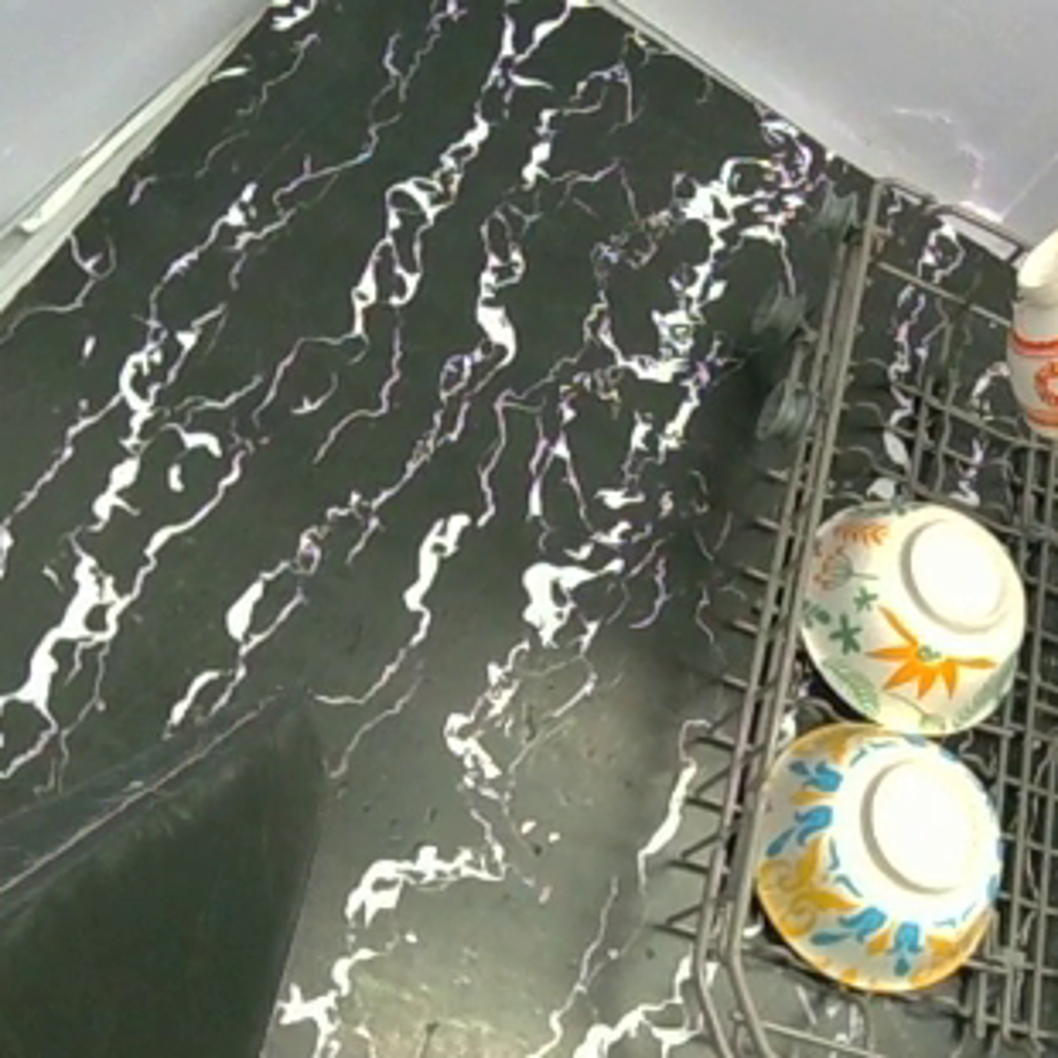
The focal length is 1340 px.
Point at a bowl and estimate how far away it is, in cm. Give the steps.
Location: (878, 851)
Opposite edges: (845, 985), (904, 736)
Span in the image = sqrt((904 - 845)**2 + (985 - 736)**2) = 256 px
Physical span ~ 10.8 cm
Distance from the camera = focal length * physical span / span in the image = 1340 * 10.8 / 256 = 56.5 cm
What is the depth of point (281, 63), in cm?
65.8
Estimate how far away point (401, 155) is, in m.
0.665
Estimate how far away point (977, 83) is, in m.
0.750
